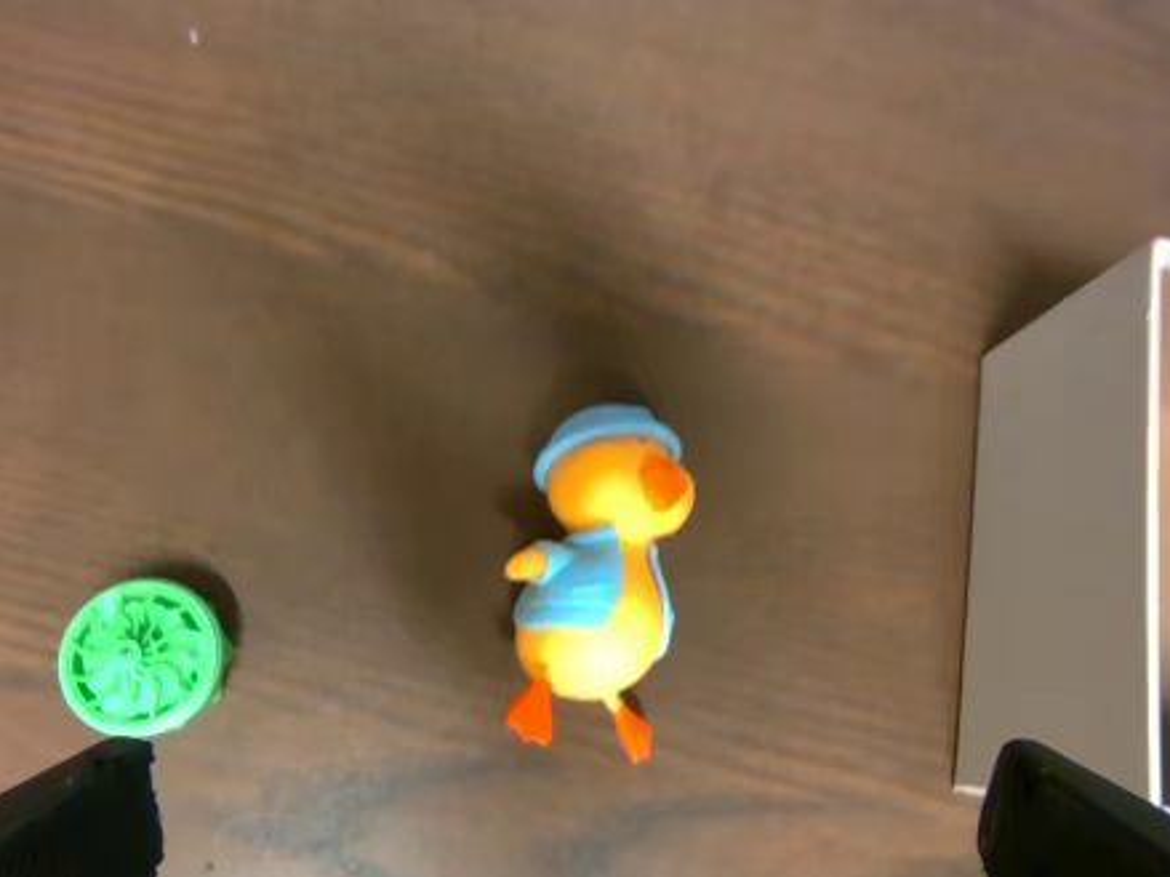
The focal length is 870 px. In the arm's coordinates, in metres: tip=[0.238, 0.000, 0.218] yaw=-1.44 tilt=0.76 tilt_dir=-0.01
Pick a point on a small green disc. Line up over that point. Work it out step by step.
Small green disc: pixel (145, 651)
Spot straight below the gripper: (469, 756)
Offset right in the image ≈ -0.110 m
Offset up in the image ≈ 0.033 m
Image right, in the arm's axes = (cos(yaw), sin(yaw)) = (cos(-1.44), sin(-1.44)) = (0.130, -0.991)
Image up, in the arm's axes = (-sin(yaw), cos(yaw)) = (0.991, 0.130)
Move = offset right · image right + offset up · image up = -0.110 · (0.130, -0.991) + 0.033 · (0.991, 0.130) = (0.018, 0.113) m
Target = tip + move = (0.238, 0.000) + (0.018, 0.113) = (0.256, 0.113) m
Length of the move = √(0.018² + 0.113²) = 0.114 m
Lined up to begin with (within 0.02 m)? 0.114 ≥ 0.02, so no
